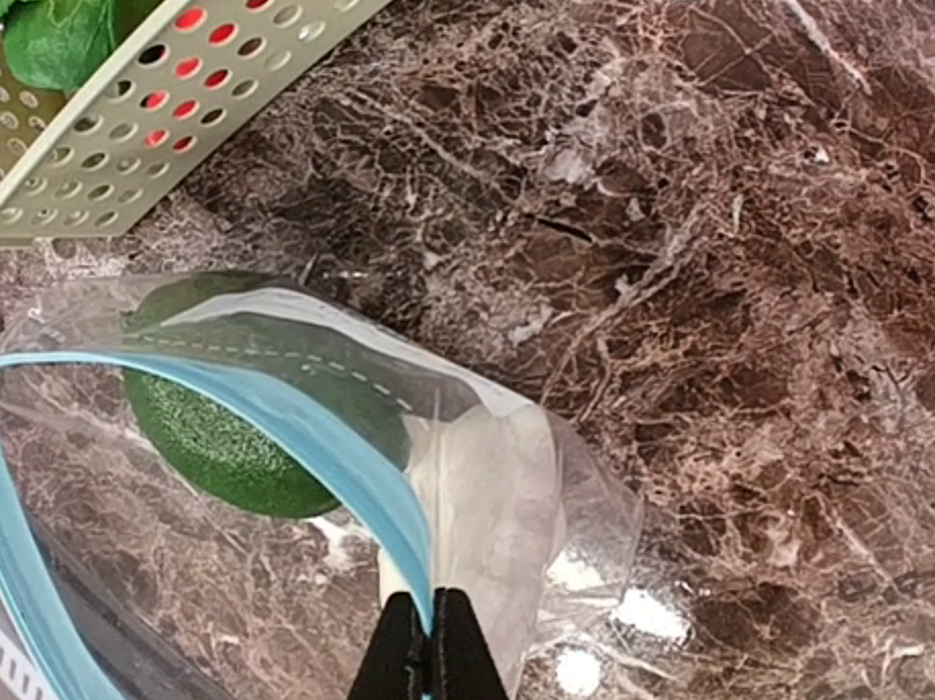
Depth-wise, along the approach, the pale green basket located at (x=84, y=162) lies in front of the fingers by 12.9 cm.
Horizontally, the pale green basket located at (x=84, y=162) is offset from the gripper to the left.
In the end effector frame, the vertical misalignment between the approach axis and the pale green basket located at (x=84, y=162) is 3.1 cm up.
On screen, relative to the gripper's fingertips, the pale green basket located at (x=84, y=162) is higher.
